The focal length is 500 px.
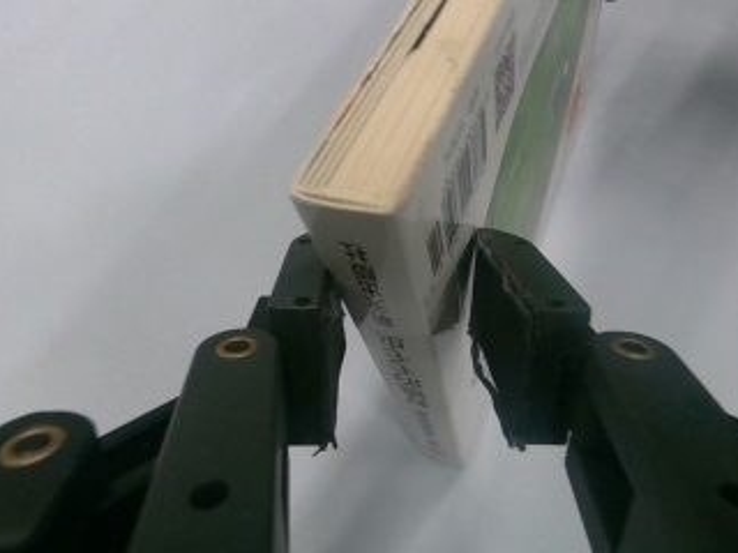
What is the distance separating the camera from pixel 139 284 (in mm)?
184

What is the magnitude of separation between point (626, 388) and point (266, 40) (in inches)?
9.24

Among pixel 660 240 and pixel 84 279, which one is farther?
pixel 660 240

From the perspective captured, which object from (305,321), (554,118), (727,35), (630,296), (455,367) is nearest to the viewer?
(305,321)

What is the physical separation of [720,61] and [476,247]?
0.268m

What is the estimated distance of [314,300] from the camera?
0.079 m

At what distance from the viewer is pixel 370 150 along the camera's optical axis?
0.250 ft

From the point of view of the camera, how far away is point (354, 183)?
74 millimetres

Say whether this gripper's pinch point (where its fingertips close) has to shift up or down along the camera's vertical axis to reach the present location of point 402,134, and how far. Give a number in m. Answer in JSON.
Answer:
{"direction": "up", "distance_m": 0.024}

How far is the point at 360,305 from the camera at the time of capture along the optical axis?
3.64 inches

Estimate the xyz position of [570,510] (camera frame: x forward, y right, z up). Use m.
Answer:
(0.167, 0.068, -0.079)

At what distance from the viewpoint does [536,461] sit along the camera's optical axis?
173mm

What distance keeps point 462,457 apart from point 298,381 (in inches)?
3.98

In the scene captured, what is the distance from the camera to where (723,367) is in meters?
0.195

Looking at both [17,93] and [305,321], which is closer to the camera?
[305,321]

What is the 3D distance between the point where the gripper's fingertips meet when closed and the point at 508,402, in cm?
3.5

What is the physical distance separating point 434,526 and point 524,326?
4.37 inches

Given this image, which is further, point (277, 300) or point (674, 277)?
point (674, 277)

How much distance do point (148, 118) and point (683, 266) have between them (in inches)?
9.42

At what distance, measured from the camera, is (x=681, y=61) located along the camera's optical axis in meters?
0.270

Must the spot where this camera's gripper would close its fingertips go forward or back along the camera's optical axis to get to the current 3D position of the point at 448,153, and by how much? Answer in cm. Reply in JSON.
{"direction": "back", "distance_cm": 2.8}

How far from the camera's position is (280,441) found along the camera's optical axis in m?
0.063

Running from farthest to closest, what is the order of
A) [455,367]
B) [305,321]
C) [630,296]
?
[630,296], [455,367], [305,321]

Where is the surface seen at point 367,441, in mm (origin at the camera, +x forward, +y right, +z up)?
(171, 0, -56)

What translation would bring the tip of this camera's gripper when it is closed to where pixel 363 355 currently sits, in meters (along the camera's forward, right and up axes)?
(0.071, -0.014, -0.027)

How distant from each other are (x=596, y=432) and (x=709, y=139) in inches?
9.52

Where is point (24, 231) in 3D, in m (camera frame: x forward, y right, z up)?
(0.188, -0.129, 0.017)
